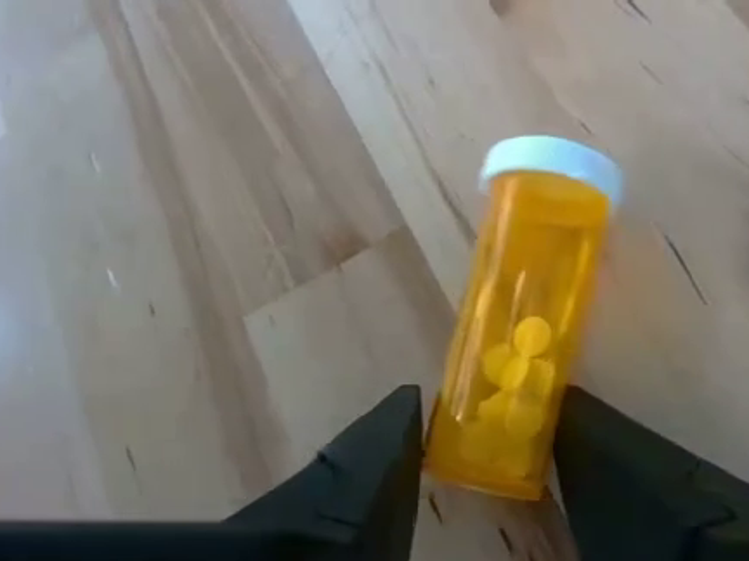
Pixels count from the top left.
How wide must the gripper open to fit around the orange bottle seen at (515, 329) (m)?

0.022m

How much length does the orange bottle seen at (515, 329) have (m)?

0.064m

